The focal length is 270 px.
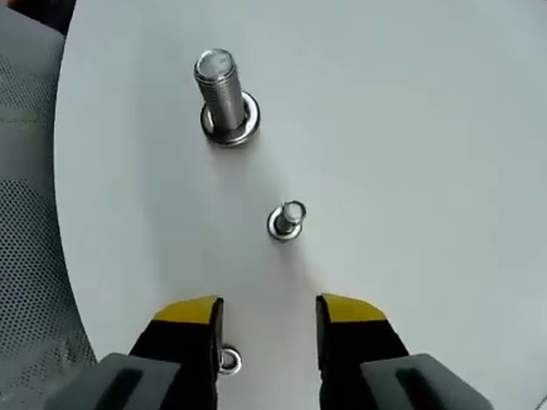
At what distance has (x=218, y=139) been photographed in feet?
0.498

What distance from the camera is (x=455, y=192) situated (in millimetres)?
166

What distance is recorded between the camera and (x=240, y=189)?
0.162 metres

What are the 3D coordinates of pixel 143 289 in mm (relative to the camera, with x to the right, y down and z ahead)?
(-82, 56, 150)

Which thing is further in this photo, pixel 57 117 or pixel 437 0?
pixel 437 0

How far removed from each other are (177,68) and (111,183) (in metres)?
0.100

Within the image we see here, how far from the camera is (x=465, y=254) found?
159 millimetres

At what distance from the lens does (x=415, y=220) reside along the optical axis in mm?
162

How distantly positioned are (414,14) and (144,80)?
0.895 ft

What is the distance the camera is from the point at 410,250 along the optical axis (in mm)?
158

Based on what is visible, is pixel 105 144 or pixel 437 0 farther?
pixel 437 0

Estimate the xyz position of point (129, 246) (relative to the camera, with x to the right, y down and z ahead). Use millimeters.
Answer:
(-93, 29, 154)

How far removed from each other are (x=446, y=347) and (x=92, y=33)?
430 mm

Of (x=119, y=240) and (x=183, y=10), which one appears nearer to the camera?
(x=119, y=240)

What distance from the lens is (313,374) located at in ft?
0.474

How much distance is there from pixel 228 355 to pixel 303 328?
0.159 ft

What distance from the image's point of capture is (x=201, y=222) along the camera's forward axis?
0.158 metres
